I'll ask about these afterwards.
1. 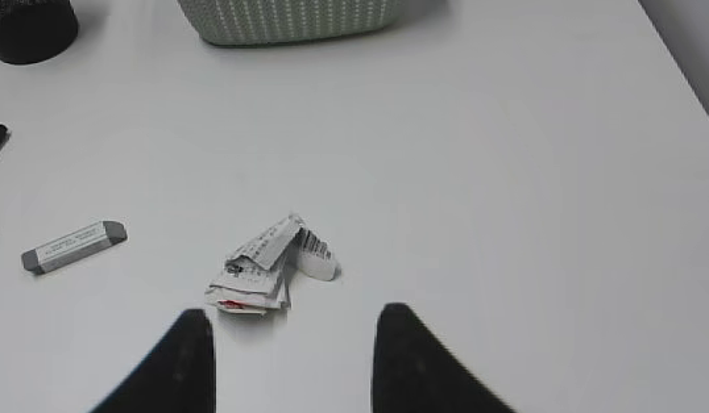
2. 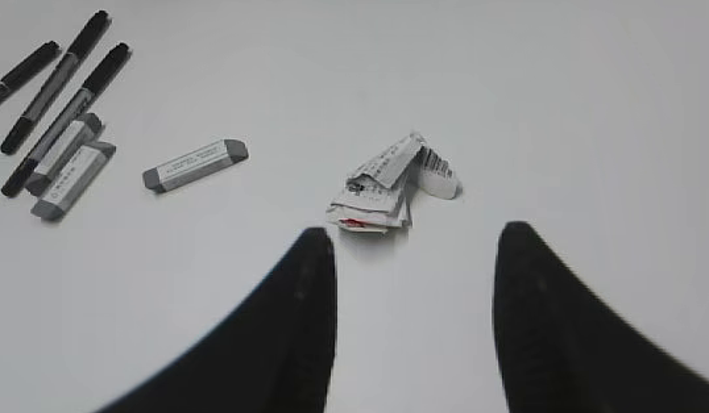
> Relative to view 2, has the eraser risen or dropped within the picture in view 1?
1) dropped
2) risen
1
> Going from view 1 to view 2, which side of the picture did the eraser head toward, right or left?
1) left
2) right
2
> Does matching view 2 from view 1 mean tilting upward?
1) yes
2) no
2
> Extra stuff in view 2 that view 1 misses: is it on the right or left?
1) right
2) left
2
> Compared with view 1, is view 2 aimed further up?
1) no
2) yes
1
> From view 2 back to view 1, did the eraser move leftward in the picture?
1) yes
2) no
1
